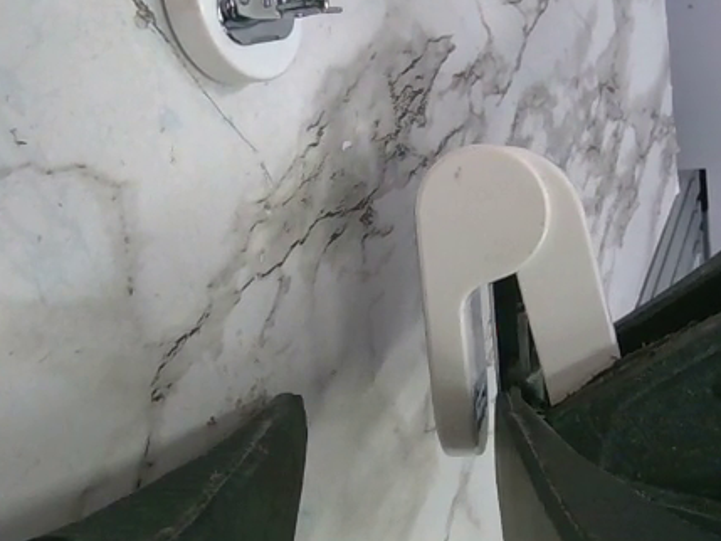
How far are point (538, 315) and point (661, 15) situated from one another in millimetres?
374

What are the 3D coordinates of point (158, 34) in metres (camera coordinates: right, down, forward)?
(-0.033, -0.038, 0.125)

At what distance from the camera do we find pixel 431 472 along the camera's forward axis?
0.21m

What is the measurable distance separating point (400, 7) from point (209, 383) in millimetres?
108

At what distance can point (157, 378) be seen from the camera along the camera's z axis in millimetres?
126

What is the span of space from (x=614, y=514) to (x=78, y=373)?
0.08 m

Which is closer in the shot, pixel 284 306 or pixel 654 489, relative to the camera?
pixel 654 489

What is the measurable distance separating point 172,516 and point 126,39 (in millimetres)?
74

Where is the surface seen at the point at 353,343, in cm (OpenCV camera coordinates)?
(-0.1, 1.7, 17.3)

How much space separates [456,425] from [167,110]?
3.23 inches

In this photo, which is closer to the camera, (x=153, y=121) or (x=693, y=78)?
(x=153, y=121)

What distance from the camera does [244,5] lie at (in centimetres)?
12.4

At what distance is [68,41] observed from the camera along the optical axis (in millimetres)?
111

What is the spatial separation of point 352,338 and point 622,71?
267 mm

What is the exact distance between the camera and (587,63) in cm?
31.7

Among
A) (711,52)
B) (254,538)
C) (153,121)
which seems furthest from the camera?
(711,52)

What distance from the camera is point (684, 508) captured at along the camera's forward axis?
0.417 ft

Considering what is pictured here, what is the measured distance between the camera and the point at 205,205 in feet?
0.44

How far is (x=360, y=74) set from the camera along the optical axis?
0.568ft

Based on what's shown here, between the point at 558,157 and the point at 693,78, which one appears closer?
the point at 558,157

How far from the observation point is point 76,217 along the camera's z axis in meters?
0.11

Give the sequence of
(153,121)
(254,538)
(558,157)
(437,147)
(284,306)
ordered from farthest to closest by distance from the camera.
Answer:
(558,157) > (437,147) > (284,306) > (153,121) > (254,538)

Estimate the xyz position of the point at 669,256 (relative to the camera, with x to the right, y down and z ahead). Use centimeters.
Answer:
(21.5, -1.0, 48.9)
